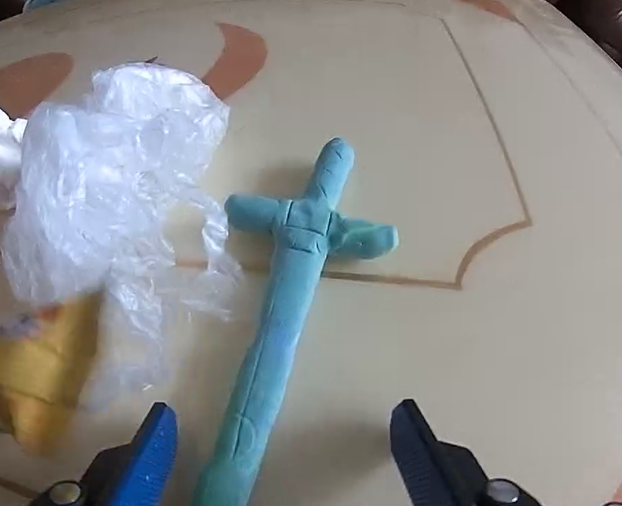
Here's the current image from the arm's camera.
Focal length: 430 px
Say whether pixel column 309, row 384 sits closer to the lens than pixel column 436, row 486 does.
no
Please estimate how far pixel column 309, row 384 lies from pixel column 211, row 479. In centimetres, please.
4.4
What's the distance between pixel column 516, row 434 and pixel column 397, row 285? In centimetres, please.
6.9
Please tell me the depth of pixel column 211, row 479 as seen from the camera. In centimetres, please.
10.1
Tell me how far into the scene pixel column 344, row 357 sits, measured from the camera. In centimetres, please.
13.7
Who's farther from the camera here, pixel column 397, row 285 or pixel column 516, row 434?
pixel column 397, row 285
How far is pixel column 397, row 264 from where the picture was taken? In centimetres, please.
16.2
